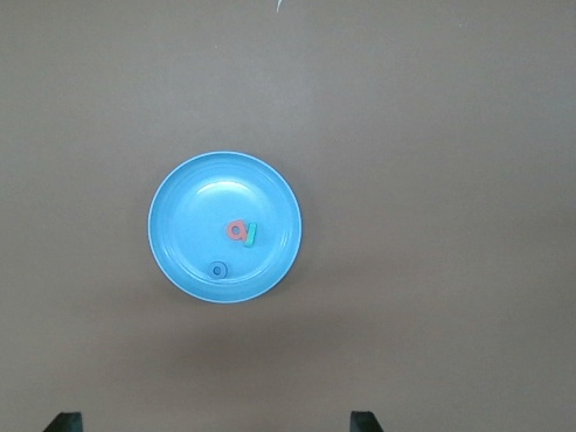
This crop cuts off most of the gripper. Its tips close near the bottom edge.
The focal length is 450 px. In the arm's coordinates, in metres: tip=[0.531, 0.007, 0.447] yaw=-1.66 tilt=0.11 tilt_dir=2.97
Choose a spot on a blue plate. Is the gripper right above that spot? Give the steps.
Blue plate: at (226, 227)
Spot straight below the gripper: (241, 230)
Offset right in the picture ≈ -0.022 m
Offset up in the picture ≈ 0.005 m
Picture right, in the arm's axes = (cos(yaw), sin(yaw)) = (cos(-1.66), sin(-1.66)) = (-0.089, -0.996)
Picture up, in the arm's axes = (-sin(yaw), cos(yaw)) = (0.996, -0.089)
Move = offset right × picture right + offset up × picture up = -0.022 × (-0.089, -0.996) + 0.005 × (0.996, -0.089) = (0.007, 0.021) m
Goal = tip + move = (0.531, 0.007) + (0.007, 0.021) = (0.538, 0.028) m
Distance to move = √(0.007² + 0.021²) = 0.022 m
Lined up (within 0.02 m)? 0.022 ≥ 0.02, so no
